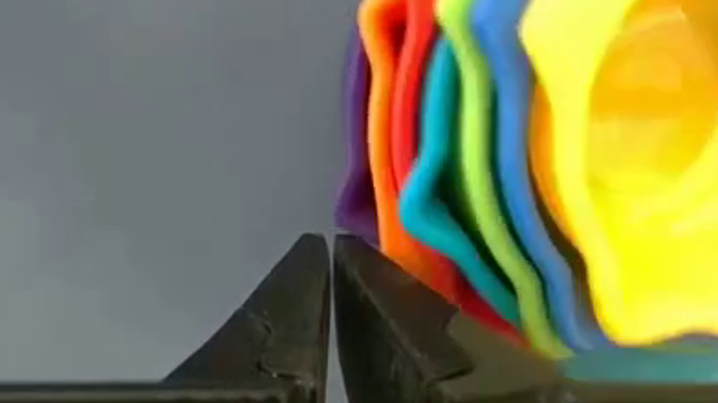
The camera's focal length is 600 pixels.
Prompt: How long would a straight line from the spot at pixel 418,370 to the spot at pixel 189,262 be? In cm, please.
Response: about 10.3 cm

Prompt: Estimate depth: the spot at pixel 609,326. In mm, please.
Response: about 89 mm

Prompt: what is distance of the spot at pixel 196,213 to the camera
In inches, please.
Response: about 5.9 in

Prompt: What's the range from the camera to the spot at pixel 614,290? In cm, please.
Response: about 8.9 cm

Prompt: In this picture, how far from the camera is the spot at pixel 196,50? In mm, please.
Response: about 139 mm

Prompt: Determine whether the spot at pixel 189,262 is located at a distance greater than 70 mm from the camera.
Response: yes

